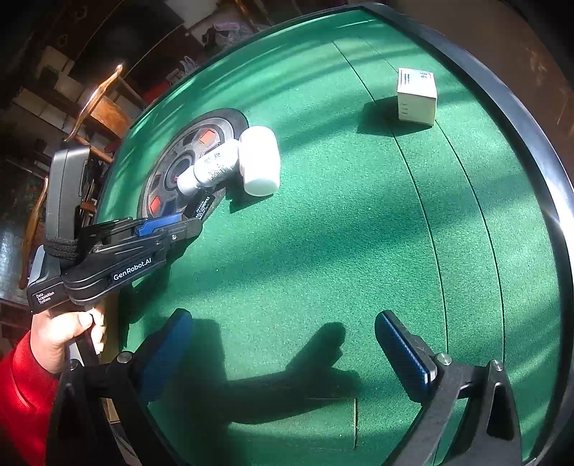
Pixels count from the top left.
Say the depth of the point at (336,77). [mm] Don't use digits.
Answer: two hundred four millimetres
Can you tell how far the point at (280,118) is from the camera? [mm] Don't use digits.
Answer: two hundred eighteen millimetres
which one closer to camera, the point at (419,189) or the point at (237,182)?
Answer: the point at (419,189)
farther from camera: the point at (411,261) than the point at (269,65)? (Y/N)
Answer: N
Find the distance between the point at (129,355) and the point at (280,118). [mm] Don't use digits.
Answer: two hundred fifty-one millimetres
